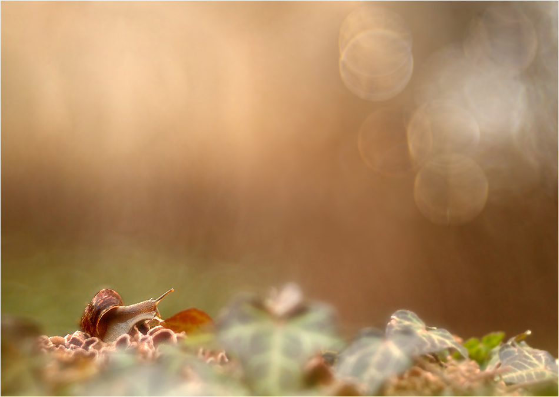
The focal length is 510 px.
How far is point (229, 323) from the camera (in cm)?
19.1
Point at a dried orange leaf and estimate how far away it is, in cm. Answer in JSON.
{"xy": [189, 321], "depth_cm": 27.1}
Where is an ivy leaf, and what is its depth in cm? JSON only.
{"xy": [276, 337], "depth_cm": 18.8}
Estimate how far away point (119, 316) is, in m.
0.348
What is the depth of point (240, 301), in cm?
19.6
